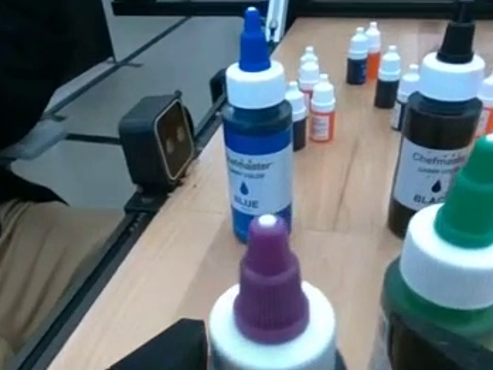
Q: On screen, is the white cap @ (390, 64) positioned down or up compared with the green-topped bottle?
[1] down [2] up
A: [2] up
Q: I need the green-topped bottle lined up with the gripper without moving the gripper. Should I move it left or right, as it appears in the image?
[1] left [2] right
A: [1] left
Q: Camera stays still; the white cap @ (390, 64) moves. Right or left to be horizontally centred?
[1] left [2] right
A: [1] left
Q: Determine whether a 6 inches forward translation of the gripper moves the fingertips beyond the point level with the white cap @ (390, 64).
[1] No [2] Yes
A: [1] No
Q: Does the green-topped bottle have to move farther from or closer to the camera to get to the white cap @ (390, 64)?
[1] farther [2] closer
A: [1] farther
